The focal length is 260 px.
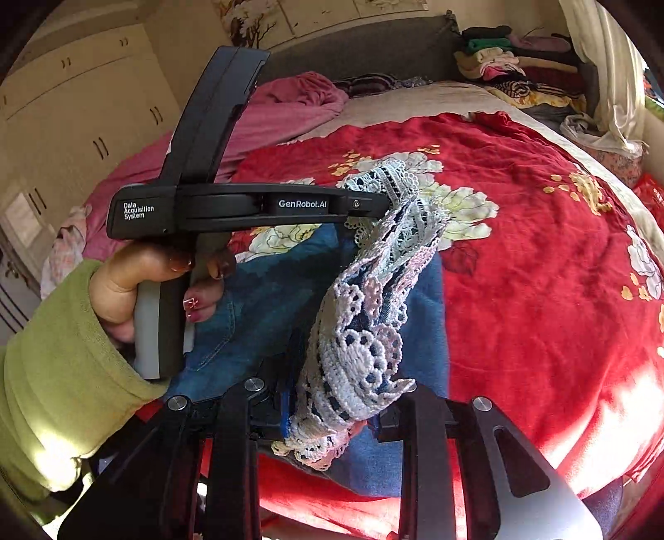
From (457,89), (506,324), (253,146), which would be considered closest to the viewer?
(506,324)

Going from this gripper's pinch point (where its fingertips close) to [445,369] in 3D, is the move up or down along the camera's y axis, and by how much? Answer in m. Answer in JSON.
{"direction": "down", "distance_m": 0.027}

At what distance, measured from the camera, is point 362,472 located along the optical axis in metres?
0.12

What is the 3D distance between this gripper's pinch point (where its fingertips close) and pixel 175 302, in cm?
9.6

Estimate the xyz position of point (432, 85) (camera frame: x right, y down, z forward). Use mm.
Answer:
(655, -1196, 1203)

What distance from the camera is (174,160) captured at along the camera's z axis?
9.5 cm

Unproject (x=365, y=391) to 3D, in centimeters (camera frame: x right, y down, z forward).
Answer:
(1.1, 3.7, 7.3)

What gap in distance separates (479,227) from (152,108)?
3.09 meters

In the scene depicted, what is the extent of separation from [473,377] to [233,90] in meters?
0.22

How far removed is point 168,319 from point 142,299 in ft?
0.07

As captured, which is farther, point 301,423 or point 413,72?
point 413,72

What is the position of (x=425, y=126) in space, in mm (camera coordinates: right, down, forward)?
(230, -353, 511)

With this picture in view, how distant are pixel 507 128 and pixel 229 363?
0.65 meters

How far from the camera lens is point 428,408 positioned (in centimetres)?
6.6

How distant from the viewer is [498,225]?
0.719 feet

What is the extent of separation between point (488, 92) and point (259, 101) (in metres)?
1.11

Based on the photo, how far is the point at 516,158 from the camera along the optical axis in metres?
0.29

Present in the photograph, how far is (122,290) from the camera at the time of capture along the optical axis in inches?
4.22

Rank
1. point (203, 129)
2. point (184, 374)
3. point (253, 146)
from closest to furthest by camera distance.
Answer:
point (203, 129) < point (184, 374) < point (253, 146)

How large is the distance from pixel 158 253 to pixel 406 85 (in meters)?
1.91

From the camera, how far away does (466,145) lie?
0.39 metres

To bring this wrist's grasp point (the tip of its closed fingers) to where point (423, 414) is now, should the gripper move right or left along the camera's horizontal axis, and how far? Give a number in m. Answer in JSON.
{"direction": "right", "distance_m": 0.027}

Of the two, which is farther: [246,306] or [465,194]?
[465,194]

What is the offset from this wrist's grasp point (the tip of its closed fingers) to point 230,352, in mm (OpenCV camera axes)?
(-93, 37, 88)

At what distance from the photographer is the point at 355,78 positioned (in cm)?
144.4

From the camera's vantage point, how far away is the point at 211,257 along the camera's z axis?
0.14 m

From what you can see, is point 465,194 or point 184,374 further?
point 465,194
